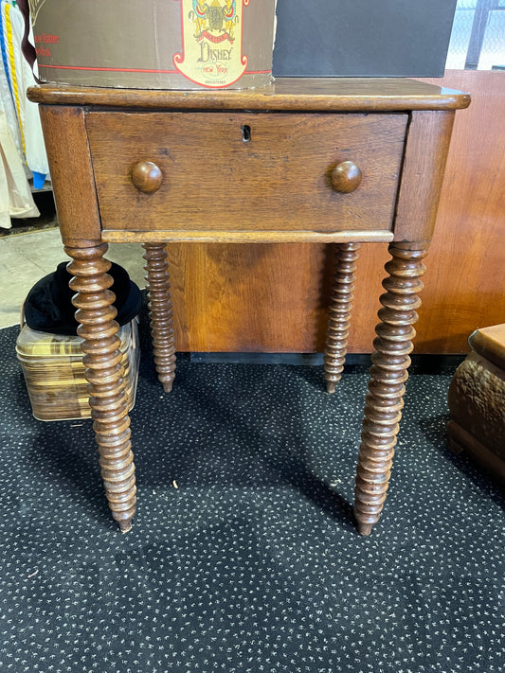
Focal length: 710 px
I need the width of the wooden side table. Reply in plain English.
58.8 centimeters, roughly.
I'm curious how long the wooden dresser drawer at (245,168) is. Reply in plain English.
38.8 centimeters or so.
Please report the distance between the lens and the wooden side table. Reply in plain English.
Approximately 92.3 centimeters.
